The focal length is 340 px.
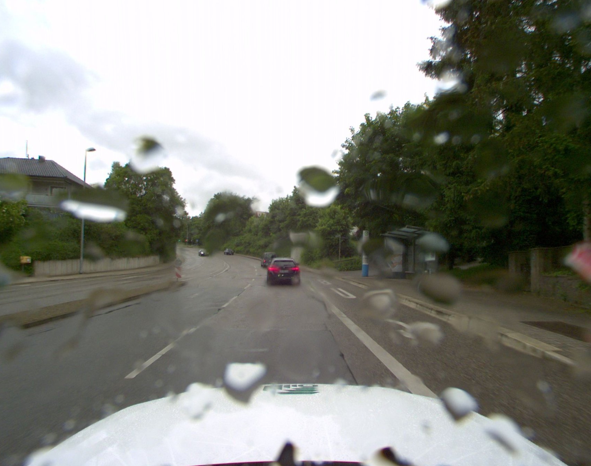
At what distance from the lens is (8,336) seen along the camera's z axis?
6295mm

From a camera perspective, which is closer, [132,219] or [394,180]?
[394,180]

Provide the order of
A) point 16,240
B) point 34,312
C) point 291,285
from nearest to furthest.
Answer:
point 34,312 < point 291,285 < point 16,240

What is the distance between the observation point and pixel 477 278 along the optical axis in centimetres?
1867

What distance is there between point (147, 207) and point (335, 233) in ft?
73.8

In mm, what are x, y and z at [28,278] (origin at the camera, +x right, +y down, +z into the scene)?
(-18767, 3185, 22913)

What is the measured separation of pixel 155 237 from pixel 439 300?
122 feet

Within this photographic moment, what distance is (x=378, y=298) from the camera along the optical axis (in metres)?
12.4

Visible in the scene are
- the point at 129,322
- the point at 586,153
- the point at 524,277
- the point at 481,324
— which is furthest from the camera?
the point at 524,277

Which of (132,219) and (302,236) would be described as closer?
(132,219)

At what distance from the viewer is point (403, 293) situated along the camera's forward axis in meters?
12.6

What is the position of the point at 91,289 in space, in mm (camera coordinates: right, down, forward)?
(-10403, 2880, 16647)

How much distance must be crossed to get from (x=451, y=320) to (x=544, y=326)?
178cm

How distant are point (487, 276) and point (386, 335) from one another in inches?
631

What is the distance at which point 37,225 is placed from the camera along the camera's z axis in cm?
2630

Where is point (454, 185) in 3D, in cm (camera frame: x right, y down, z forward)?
(651, -192, 1422)

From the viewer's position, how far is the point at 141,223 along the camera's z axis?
3954 cm

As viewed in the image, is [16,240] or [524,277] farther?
[16,240]

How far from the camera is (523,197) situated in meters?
15.9

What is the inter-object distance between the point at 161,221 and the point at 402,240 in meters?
31.6

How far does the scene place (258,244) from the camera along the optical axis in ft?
236

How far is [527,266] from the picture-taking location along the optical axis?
1442cm

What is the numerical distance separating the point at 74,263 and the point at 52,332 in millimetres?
23862
